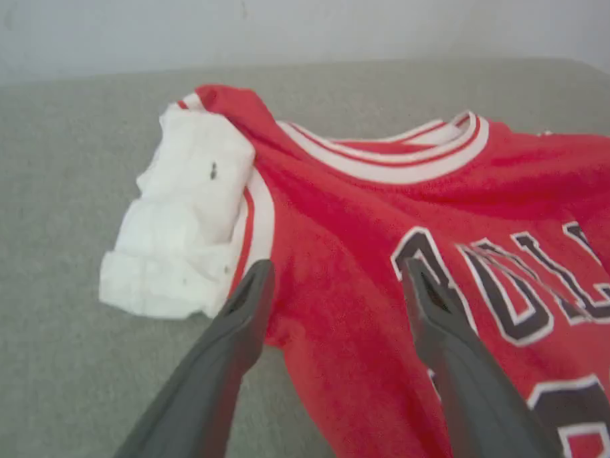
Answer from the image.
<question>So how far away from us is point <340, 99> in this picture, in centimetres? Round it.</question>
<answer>30</answer>
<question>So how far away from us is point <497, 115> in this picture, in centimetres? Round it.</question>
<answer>31</answer>
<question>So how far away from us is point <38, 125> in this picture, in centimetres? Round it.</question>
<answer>25</answer>
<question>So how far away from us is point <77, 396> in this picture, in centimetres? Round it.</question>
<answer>15</answer>
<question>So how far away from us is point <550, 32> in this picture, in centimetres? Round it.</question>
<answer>52</answer>
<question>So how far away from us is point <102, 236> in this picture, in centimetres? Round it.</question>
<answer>19</answer>
